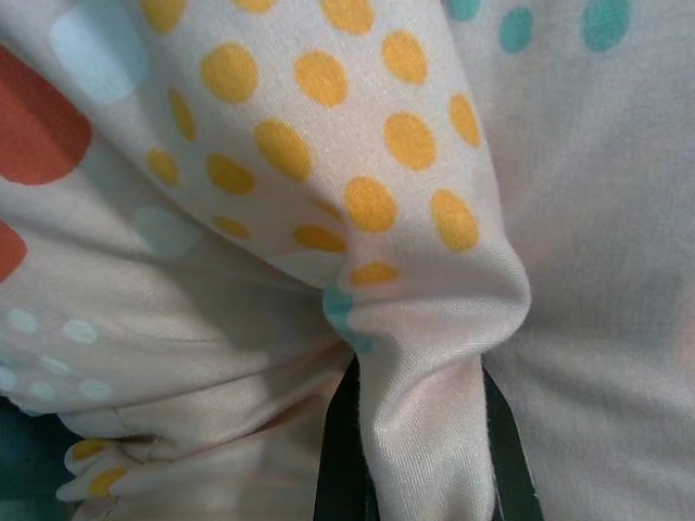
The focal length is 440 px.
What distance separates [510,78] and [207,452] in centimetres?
10.4

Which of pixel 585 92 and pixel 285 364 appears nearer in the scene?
pixel 585 92

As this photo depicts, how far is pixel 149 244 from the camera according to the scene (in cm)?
8.5

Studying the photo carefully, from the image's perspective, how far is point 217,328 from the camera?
0.10m

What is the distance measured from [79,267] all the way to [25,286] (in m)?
0.01

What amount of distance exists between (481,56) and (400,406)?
2.00 inches

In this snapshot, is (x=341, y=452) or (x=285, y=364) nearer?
(x=341, y=452)

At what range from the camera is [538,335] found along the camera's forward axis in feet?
0.27

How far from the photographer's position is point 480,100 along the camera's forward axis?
0.217ft

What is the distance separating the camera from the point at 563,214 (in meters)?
0.07

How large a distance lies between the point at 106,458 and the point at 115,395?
1.27 inches

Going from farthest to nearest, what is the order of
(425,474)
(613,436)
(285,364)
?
(285,364) > (613,436) > (425,474)

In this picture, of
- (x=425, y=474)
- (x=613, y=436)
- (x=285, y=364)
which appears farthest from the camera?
(x=285, y=364)

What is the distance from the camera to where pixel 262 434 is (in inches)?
4.31

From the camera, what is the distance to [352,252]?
2.42 inches

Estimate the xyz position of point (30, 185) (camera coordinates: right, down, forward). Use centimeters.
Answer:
(-5.8, -1.4, 7.9)

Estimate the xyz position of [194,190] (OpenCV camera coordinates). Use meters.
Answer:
(-0.024, -0.011, 0.067)

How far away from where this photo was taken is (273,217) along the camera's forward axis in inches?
2.57

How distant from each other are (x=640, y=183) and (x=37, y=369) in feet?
0.43

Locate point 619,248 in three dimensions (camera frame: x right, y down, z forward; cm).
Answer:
(4.0, -0.2, 6.7)

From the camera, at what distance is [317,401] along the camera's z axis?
0.11m

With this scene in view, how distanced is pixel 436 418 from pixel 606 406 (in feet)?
0.13

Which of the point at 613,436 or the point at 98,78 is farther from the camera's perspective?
the point at 613,436
